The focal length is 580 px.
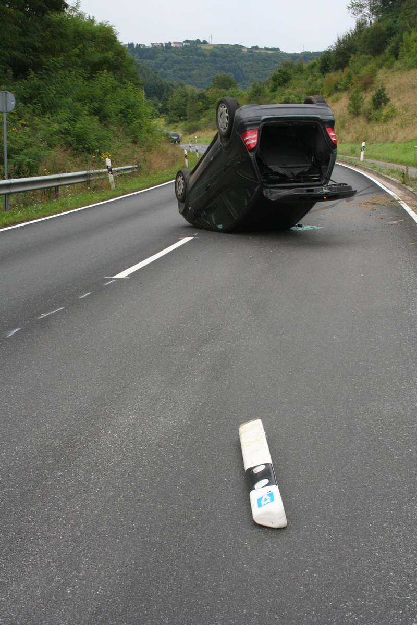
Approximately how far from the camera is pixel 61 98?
2616cm

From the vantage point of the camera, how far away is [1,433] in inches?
138

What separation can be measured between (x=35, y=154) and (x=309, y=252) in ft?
44.5

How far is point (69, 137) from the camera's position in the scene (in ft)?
79.7

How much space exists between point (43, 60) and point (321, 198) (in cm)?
2270

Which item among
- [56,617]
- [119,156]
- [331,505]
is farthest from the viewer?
[119,156]

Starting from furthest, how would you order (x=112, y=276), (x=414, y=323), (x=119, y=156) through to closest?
(x=119, y=156) → (x=112, y=276) → (x=414, y=323)

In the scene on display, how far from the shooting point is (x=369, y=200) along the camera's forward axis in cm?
1498

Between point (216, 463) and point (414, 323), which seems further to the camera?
point (414, 323)

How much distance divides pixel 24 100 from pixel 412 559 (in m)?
26.1

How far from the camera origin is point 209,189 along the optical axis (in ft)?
33.2

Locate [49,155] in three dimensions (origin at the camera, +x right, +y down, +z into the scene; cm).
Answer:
(-542, -536, 1978)

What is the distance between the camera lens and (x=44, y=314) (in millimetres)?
5992

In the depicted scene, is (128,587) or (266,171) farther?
(266,171)

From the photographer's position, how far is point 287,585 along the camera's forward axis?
228 cm

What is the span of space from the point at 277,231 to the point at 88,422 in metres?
7.71

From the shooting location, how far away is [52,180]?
54.2 ft

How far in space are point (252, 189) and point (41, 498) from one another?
22.9 ft

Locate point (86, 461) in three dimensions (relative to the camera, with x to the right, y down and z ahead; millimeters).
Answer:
(-669, 820, 3184)

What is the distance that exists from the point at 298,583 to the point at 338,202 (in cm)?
1363

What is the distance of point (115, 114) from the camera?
32281 mm

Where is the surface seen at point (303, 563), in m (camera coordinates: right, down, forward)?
(0.39, 1.04, 2.40)

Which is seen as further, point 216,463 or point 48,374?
point 48,374
